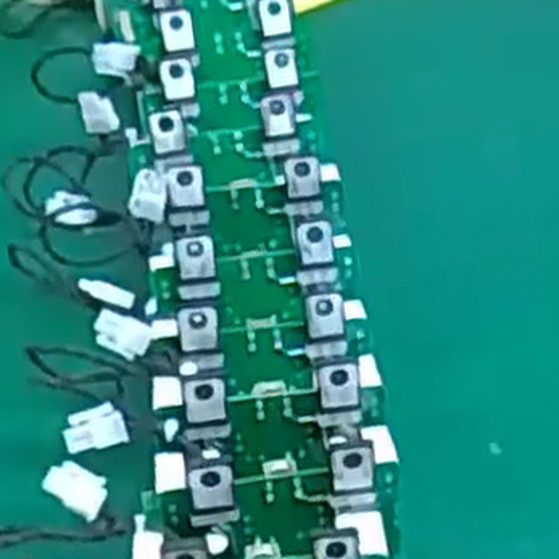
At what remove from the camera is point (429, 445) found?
517 mm

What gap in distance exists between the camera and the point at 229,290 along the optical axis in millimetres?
497

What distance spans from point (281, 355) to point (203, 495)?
8.2cm

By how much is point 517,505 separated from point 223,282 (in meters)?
0.15

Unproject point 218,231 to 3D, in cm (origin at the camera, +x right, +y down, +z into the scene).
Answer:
(-2.5, -2.0, 51.4)

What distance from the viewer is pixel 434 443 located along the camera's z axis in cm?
51.7

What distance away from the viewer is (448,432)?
0.52 metres

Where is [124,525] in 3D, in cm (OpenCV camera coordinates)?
(-5.2, 8.4, 41.2)

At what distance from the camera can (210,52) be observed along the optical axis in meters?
0.60

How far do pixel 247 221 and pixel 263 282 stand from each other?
3.2 centimetres

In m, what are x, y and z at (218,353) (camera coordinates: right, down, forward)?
(-0.023, 0.028, 0.463)

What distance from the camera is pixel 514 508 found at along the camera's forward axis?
49.8cm

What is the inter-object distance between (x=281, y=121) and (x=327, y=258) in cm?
8.2

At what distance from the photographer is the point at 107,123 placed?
54.8cm

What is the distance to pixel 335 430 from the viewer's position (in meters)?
0.44

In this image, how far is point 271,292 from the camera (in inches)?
19.61
